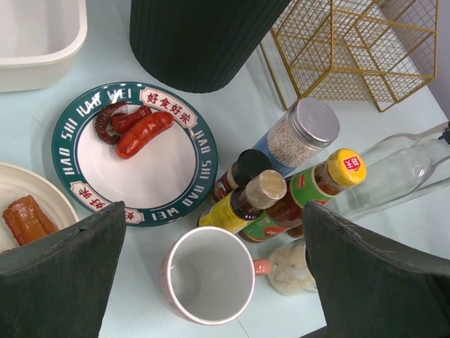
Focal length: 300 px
**Question:** How far is the pink mug from the closed-fingertip point along each camera axis (x right, y down, z forward)? Report x, y, z in cm, measured from the fingertips.
**Answer:** (-0.7, 9.6, 17.9)

**Question:** What is the vector from the point where the gripper's fingertips close together to the yellow-capped sauce bottle? Camera axes: x right, y down, z forward. Unit: cm.
**Answer:** (10.6, -2.0, 9.7)

